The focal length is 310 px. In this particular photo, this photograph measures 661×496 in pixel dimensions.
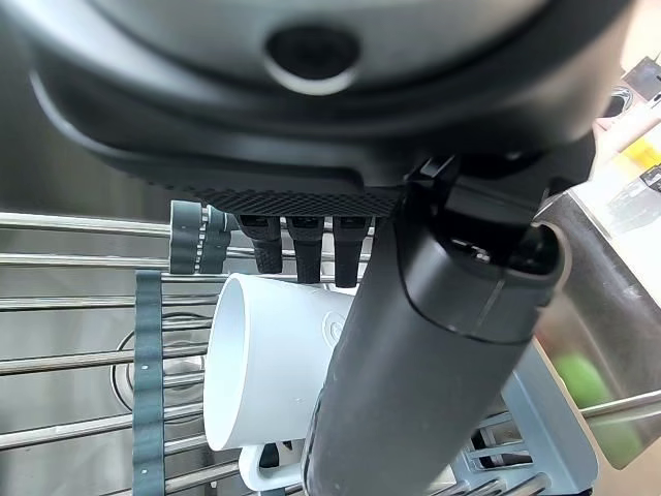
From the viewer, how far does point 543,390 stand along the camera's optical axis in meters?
0.200

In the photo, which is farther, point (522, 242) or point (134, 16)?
point (522, 242)

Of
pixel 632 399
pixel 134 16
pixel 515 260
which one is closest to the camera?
pixel 134 16

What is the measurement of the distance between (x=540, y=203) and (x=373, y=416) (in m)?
0.063

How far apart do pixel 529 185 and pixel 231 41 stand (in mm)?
55

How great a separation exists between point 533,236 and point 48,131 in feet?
1.184

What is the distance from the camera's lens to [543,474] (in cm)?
17.4

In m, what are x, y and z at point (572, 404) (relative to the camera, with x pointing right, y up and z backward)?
(0.148, -0.094, -0.204)

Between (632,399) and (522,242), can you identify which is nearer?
(522,242)

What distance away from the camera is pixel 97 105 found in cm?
5.1

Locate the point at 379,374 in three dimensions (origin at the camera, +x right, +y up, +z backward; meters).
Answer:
(0.008, -0.028, -0.076)

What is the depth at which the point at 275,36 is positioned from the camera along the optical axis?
44mm

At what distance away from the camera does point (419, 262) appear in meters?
0.062

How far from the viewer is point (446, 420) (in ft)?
0.245

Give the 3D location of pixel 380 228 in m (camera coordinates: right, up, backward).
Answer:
(0.008, 0.007, -0.074)

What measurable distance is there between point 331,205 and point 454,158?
0.032m

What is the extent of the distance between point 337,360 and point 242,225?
61 millimetres

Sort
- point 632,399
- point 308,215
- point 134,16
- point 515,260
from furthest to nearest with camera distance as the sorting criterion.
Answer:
point 632,399, point 308,215, point 515,260, point 134,16

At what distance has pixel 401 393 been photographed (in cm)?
7.5

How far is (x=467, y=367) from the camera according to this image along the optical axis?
0.222 feet

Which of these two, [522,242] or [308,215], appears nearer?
[522,242]

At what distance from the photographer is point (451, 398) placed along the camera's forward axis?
7.2cm

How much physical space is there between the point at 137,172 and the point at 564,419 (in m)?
0.251
